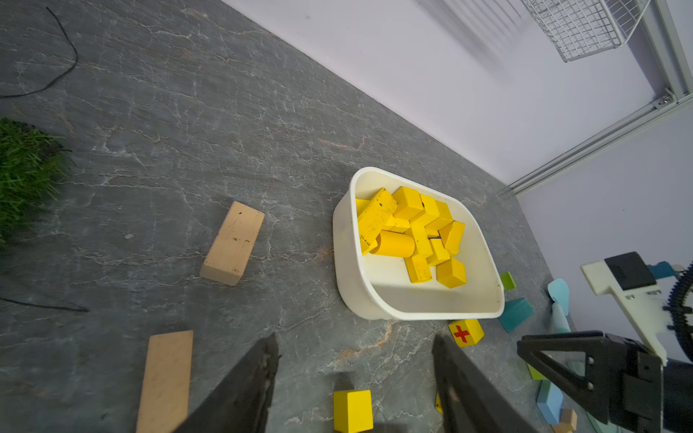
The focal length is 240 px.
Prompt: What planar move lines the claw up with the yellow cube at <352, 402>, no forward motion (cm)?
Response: Right: 0.2 cm, then down: 13.3 cm.

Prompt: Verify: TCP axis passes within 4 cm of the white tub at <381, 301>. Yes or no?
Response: No.

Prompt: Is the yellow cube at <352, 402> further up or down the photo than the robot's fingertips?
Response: Down.

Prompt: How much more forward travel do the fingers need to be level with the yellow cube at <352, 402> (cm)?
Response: 5.1 cm.

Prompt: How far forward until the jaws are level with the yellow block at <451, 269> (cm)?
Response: 21.6 cm.

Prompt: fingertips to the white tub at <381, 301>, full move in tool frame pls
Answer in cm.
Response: Right: 2.7 cm, then down: 7.1 cm, then forward: 9.3 cm.

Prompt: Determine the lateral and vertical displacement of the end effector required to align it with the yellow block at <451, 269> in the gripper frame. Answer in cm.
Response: Right: 14.6 cm, then down: 13.8 cm.

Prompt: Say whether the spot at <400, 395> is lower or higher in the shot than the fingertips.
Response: Lower.

